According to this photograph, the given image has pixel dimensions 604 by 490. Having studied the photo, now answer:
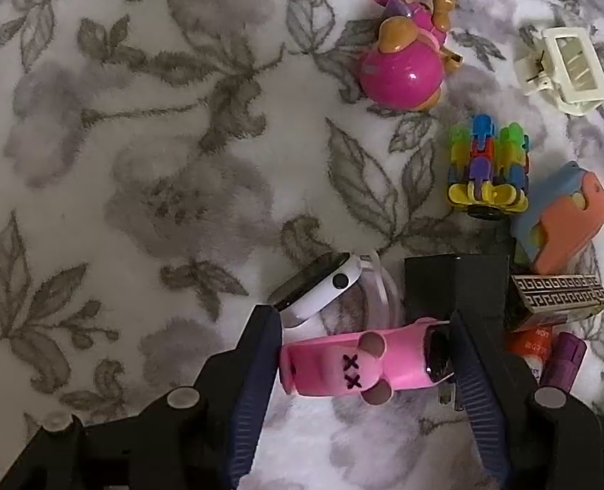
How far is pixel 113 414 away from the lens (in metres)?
0.165

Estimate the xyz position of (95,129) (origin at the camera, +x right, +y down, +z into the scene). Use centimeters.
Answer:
(-9.7, -5.1, 17.9)

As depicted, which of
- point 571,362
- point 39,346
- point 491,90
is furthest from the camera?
point 491,90

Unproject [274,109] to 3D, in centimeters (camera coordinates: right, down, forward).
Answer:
(-1.4, -6.2, 19.3)

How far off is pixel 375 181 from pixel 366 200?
0.41 inches

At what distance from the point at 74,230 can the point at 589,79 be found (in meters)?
0.282

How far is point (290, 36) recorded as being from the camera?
0.653 ft

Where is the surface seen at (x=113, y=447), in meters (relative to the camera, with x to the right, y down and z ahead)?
(-0.038, 0.040, 0.073)

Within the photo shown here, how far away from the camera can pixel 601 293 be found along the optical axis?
18.8 cm

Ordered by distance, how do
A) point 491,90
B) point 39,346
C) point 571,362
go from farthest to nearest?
point 491,90 → point 571,362 → point 39,346

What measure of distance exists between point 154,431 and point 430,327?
7.8 cm

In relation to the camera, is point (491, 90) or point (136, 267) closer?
point (136, 267)

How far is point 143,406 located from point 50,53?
0.572ft

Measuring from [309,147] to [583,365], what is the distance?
0.191 metres

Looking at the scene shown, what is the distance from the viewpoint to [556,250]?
184mm

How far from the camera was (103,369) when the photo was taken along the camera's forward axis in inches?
6.58

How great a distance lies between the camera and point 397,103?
18.6 cm

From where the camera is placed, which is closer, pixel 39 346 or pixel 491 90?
pixel 39 346

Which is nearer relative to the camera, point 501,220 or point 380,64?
point 380,64

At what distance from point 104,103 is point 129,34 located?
0.129 ft

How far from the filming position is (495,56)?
0.218 m

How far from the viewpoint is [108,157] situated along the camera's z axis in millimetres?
179

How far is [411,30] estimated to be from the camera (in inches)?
6.69
